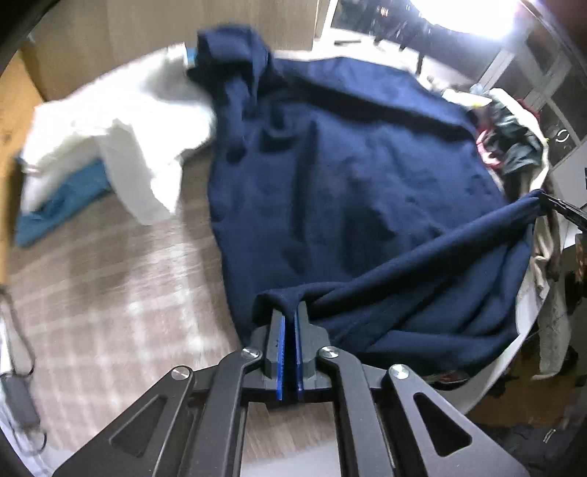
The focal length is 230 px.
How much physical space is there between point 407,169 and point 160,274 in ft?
0.86

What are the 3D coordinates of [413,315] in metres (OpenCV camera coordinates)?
(0.080, 0.045, 0.129)

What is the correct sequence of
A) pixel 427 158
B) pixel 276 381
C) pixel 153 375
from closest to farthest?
pixel 276 381 → pixel 153 375 → pixel 427 158

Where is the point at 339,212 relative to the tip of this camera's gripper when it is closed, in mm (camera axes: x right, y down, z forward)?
(37, -62, 41)

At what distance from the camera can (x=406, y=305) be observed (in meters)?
0.13

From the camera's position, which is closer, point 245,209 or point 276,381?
point 276,381

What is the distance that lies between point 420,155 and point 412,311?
0.19m

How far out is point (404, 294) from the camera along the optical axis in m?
0.13

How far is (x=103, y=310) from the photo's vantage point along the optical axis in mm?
152

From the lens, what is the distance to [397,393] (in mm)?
54

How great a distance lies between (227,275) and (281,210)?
6.6 centimetres

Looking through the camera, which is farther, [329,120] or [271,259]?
[329,120]

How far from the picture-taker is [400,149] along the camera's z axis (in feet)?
0.71

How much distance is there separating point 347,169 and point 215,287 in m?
0.15

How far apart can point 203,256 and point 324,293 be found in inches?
4.47

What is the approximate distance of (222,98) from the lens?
0.19 m

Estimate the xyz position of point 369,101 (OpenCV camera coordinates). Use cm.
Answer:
(10.2, -19.1, 23.8)

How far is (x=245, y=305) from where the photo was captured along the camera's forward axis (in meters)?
0.14

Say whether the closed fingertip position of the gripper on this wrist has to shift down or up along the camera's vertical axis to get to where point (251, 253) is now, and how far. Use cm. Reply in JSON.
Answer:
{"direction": "up", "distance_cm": 3.0}

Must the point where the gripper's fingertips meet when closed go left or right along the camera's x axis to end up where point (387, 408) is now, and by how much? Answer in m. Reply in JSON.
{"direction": "right", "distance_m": 0.033}

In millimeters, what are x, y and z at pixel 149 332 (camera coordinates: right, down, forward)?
(-123, 74, 157)

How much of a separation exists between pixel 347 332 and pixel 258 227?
0.10 metres

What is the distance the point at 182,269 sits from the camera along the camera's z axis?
179 millimetres

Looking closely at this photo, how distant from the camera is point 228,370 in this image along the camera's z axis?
0.218 feet

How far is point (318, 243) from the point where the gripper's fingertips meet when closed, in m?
0.05

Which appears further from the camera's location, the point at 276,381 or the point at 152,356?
the point at 152,356

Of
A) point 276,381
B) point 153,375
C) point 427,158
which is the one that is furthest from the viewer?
point 427,158
